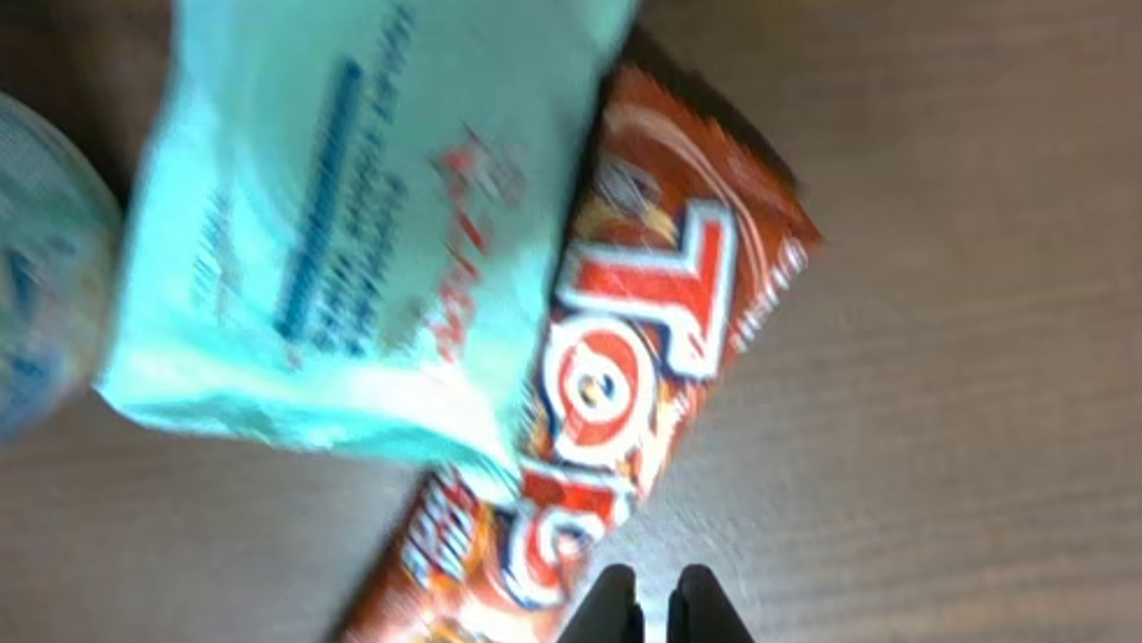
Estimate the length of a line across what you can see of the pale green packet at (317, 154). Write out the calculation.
True span: about 7.2 cm
Edges: (158, 123), (568, 205)
Span in the image = sqrt((568 - 158)^2 + (205 - 123)^2) = 418 px
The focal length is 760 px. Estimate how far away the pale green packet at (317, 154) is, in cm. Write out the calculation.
Depth = focal length * true span / span in the image = 760 * 7.2 / 418 = 13.1 cm
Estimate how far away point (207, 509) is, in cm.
16.6
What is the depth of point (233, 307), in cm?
13.3
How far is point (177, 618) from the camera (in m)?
0.172
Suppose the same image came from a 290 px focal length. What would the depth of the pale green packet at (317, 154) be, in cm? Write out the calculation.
Depth = focal length * true span / span in the image = 290 * 7.2 / 418 = 5.0 cm
